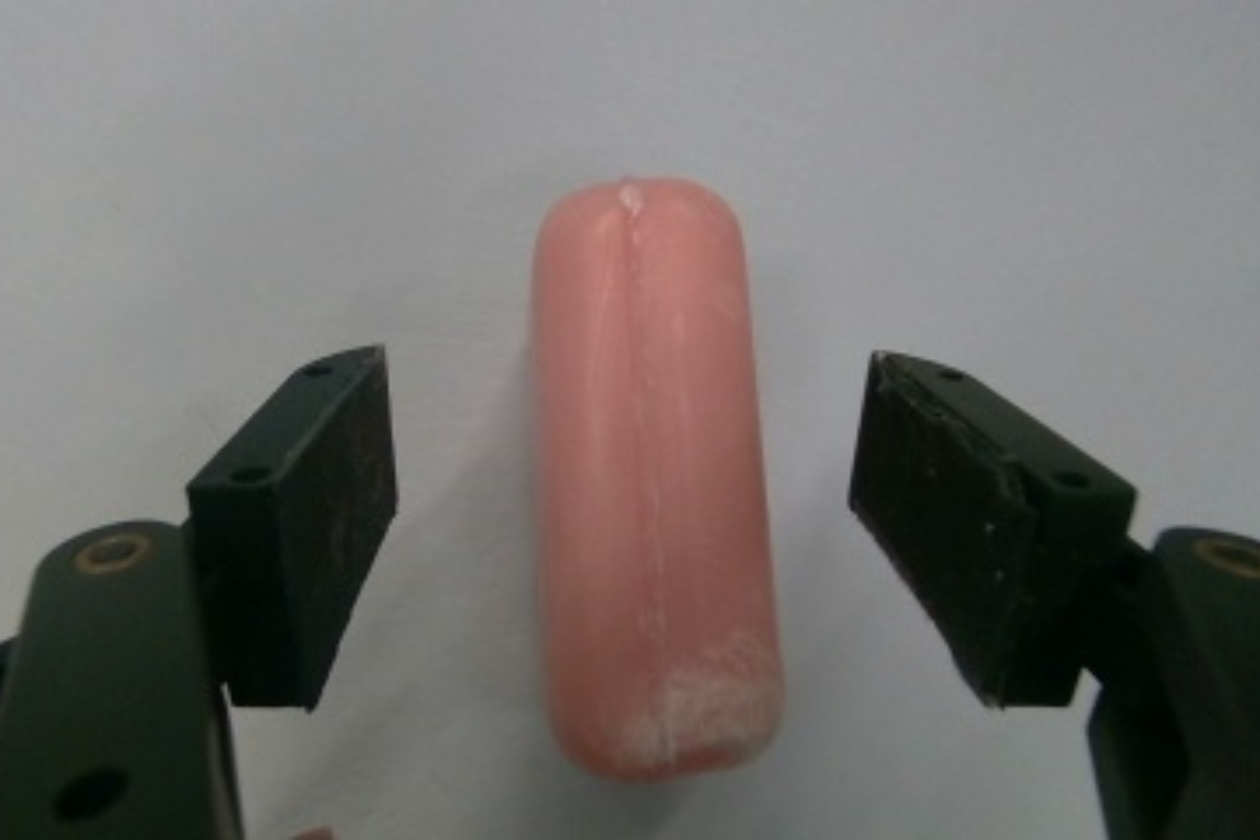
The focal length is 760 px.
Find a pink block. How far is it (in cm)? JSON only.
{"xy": [656, 568], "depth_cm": 9.0}
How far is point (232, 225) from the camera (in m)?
0.15
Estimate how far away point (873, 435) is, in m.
0.10
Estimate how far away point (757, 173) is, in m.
0.16
